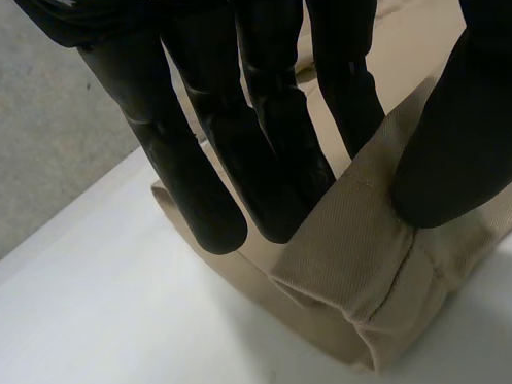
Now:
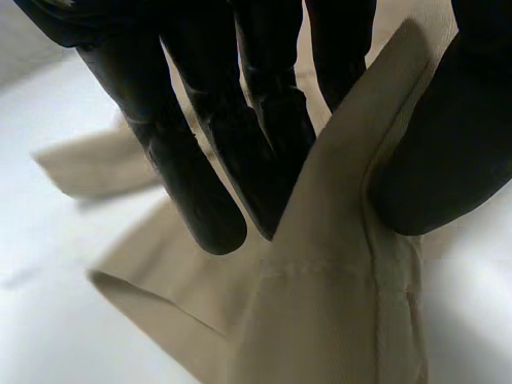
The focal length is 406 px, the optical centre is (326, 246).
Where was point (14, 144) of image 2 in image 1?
[77, 264]
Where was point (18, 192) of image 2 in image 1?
[104, 320]
